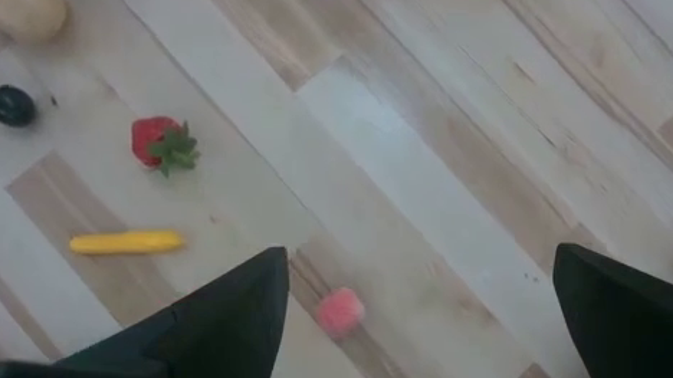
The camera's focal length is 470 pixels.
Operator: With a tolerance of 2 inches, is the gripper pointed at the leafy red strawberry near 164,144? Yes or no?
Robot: no
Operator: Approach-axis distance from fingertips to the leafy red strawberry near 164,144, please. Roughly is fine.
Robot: 7 inches or so.
